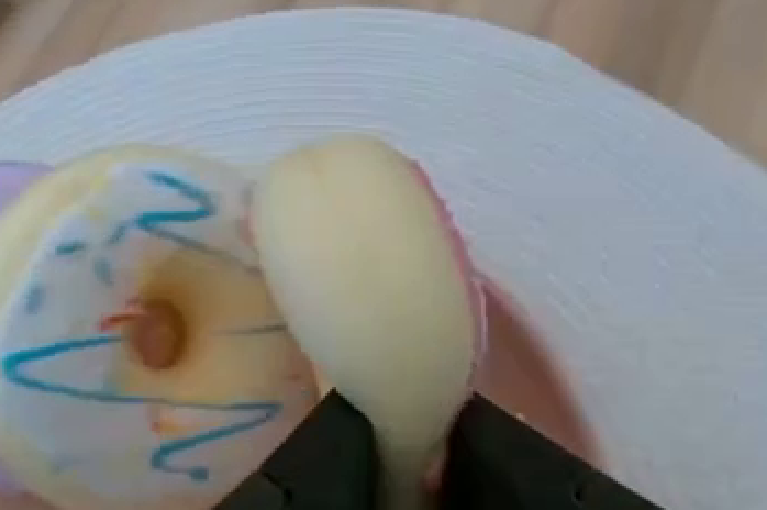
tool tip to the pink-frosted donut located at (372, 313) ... 27 mm
